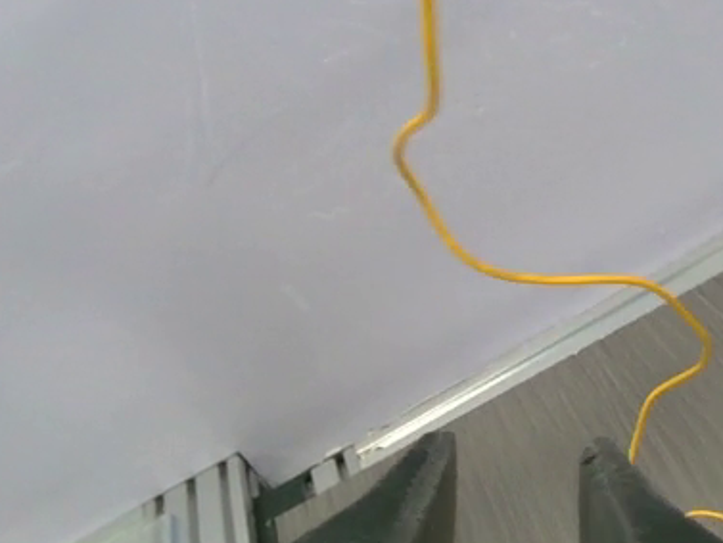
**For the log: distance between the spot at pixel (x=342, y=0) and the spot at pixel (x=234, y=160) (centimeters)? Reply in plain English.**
Between the spot at pixel (x=342, y=0) and the spot at pixel (x=234, y=160), the distance is 12.8 cm.

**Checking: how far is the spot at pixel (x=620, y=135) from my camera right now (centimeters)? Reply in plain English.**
The camera is separated from the spot at pixel (x=620, y=135) by 63.8 cm.

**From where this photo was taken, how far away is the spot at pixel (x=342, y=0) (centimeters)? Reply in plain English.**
Relative to the camera, the spot at pixel (x=342, y=0) sits at a depth of 56.2 cm.

